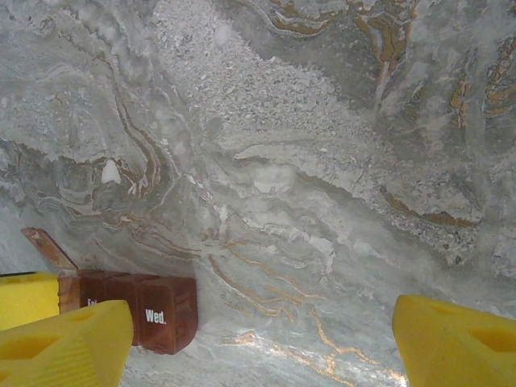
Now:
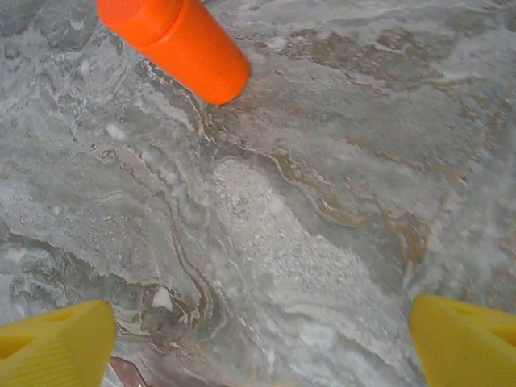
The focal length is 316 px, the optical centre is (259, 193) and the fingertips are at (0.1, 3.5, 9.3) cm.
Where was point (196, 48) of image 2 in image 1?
out of view
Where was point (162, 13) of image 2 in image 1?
out of view
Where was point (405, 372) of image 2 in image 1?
[377, 202]
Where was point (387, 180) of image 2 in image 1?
out of view
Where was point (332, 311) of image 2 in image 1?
[290, 146]
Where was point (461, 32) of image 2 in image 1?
out of view
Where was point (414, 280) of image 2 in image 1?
[390, 85]
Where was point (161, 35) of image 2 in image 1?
out of view
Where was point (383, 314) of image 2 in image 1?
[351, 137]
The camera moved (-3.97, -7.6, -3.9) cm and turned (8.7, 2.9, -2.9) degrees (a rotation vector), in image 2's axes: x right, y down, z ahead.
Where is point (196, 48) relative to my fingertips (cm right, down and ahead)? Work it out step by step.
Same point in image 1: out of view, so can't triangulate
Estimated depth ≈ 20.7 cm
Right of the camera = (x - centre x) × depth / focal length = (196 - 259) × 20.7 / 316 = -4.1 cm
Down from the camera = (y - centre y) × depth / focal length = (48 - 193) × 20.7 / 316 = -9.5 cm
From the fingertips = (right, down, depth) - fingertips = (-4.1, -9.5, 20.7) - (0.1, 3.5, 9.3) = (-4.2, -13.0, 11.4) cm
Is that point where the fingertips would close? no
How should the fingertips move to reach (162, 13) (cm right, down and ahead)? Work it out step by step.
Same point in image 1: out of view, so can't triangulate
Estimated depth ≈ 17.9 cm
Right of the camera ≈ -5.5 cm
Down from the camera ≈ -10.4 cm
From the fingertips = (right, down, depth) - fingertips = (-5.5, -10.4, 17.9) - (0.1, 3.5, 9.3) = (-5.6, -13.9, 8.6) cm
Is that point where the fingertips would close? no
